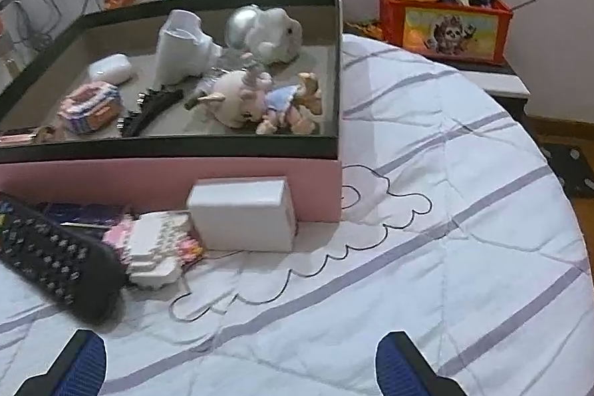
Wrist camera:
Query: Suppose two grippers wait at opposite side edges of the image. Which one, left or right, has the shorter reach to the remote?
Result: left
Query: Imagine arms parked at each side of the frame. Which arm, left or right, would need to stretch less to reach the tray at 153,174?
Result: left
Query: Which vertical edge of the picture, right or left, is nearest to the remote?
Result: left
